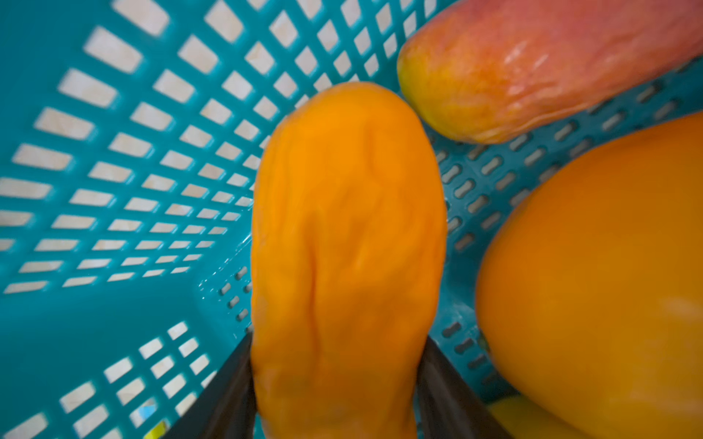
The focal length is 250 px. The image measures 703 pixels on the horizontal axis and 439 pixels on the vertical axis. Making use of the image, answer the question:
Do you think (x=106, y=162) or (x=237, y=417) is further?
(x=106, y=162)

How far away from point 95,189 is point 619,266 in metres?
0.160

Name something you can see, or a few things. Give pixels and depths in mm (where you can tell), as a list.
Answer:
- smooth orange mango [594,285]: 64 mm
- wrinkled orange mango [348,228]
- reddish mango [532,64]: 72 mm

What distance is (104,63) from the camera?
0.063 metres

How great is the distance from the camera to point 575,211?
0.236 feet

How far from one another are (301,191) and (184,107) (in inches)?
2.18

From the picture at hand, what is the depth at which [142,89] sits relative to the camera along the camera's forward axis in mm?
71

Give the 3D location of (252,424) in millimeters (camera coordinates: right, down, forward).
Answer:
(-25, 56, 68)

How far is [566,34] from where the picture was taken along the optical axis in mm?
68

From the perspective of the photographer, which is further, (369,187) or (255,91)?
(255,91)

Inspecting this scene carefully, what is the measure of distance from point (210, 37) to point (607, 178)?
4.75 inches

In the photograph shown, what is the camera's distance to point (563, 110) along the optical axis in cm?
7.7

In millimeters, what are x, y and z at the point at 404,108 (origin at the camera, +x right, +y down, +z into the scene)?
(17, -26, 67)

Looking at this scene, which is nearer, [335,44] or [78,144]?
[78,144]

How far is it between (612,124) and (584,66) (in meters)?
0.061

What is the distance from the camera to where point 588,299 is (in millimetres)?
65

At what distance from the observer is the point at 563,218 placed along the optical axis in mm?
73

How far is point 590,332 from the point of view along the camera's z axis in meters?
0.064
